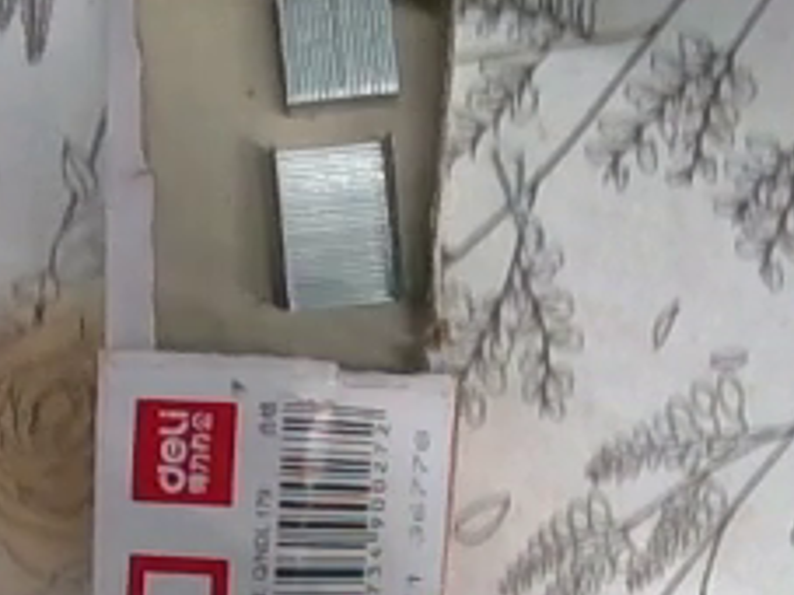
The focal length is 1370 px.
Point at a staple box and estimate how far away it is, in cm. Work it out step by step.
Pixel: (281, 523)
Edge pixels: (98, 456), (447, 464)
Apparent size = √((447 - 98)² + (464 - 456)²) = 349 px
True size ≈ 3.5 cm
Depth = focal length · true size / apparent size = 1370 · 3.5 / 349 = 13.7 cm
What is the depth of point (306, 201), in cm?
14.7
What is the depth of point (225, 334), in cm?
14.5
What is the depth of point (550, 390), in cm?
15.0
